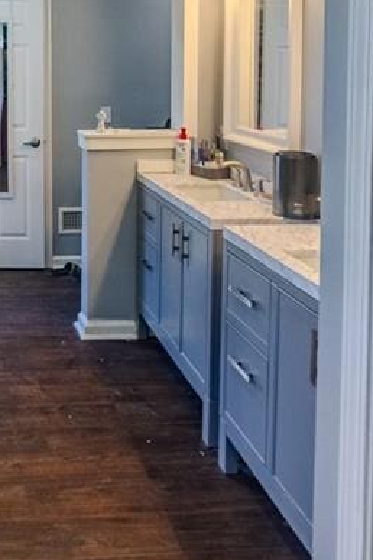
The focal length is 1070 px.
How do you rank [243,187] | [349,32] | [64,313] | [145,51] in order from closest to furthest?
[349,32] → [243,187] → [64,313] → [145,51]

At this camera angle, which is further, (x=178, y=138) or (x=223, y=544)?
(x=178, y=138)

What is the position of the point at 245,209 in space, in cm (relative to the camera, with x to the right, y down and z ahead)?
(24, -29, 433)

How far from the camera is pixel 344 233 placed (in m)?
1.78

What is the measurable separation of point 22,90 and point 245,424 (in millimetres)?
4476

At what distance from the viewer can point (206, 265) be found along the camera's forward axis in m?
4.06

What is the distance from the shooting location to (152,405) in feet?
14.8

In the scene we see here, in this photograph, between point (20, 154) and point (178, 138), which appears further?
point (20, 154)

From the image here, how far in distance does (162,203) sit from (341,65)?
316 cm

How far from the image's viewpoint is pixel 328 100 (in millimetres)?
1859

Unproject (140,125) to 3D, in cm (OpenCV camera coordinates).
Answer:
(-32, -109, 753)

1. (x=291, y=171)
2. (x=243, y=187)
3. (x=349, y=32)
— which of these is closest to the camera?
(x=349, y=32)

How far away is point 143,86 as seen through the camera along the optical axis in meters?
7.47

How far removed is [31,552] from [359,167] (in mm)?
1868

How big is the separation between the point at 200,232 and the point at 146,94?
350 centimetres

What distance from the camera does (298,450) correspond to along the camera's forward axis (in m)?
2.91

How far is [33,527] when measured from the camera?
3.29m

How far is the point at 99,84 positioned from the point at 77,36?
1.17ft

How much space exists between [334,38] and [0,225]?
232 inches

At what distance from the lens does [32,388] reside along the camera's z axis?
472cm

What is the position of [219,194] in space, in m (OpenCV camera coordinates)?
(0.16, -0.41, 5.14)

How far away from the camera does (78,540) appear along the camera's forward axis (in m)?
3.20

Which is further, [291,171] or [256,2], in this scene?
[256,2]
